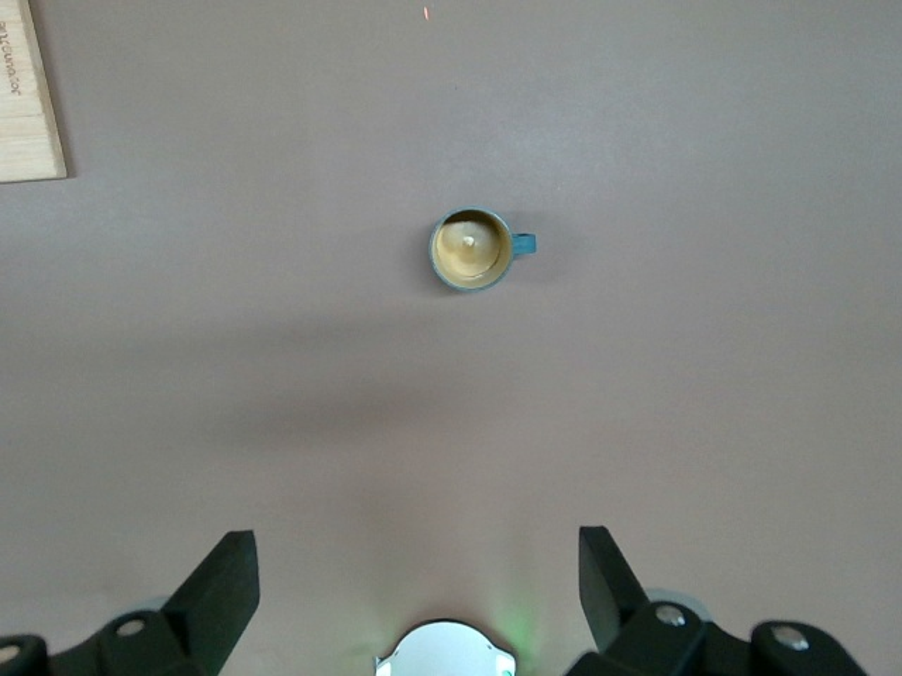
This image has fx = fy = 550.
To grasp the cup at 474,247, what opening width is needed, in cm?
9.3 centimetres

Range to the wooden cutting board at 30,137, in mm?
595 millimetres

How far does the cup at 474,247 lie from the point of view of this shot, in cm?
61.5 centimetres

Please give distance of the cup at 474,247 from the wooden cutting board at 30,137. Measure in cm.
50.3 centimetres

